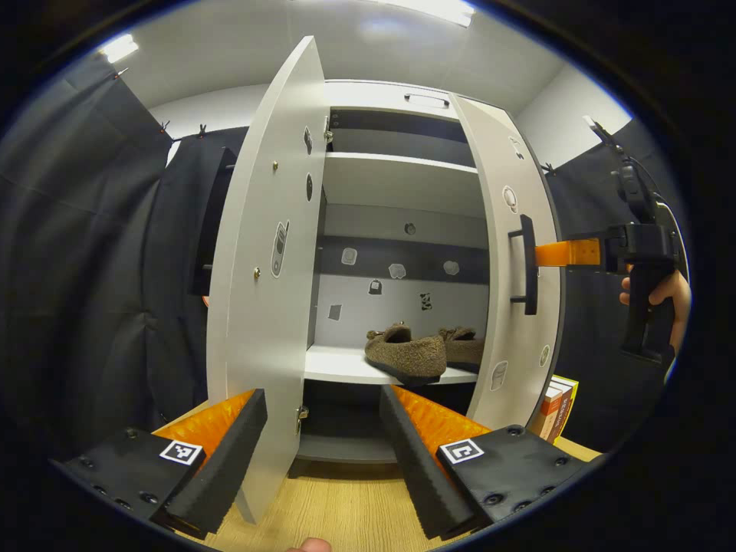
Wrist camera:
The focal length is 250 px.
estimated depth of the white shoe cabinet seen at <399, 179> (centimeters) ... 53.9
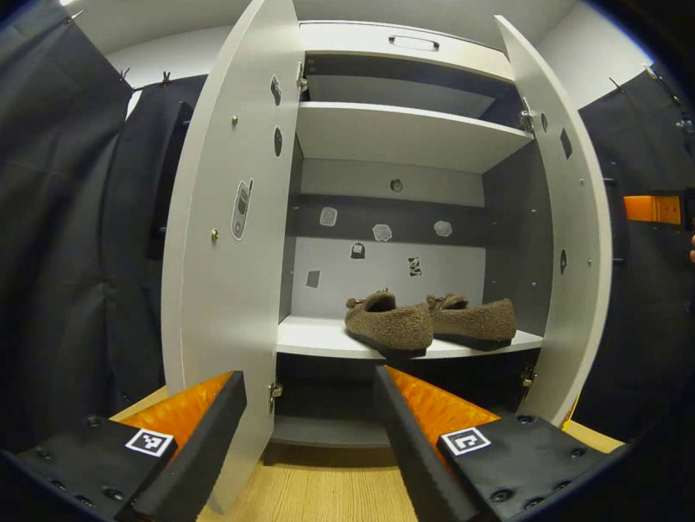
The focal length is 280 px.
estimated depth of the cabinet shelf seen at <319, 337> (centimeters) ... 47.0
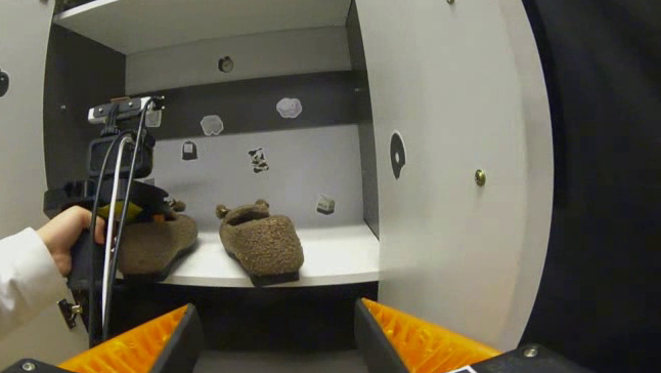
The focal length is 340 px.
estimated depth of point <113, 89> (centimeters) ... 53.7
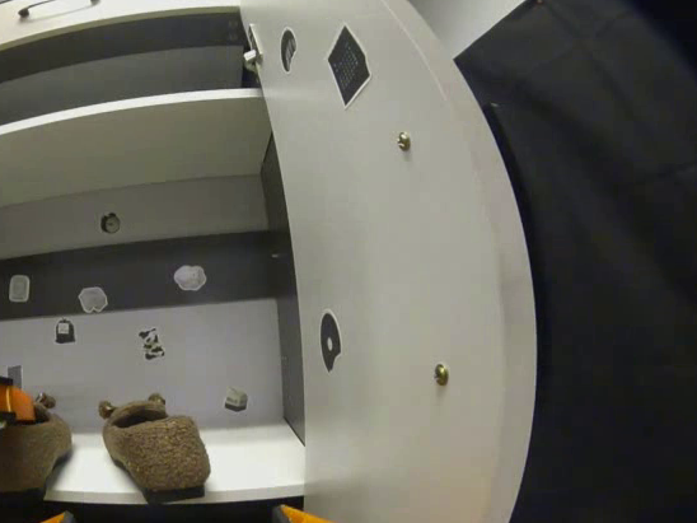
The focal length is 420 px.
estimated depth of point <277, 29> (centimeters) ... 29.3
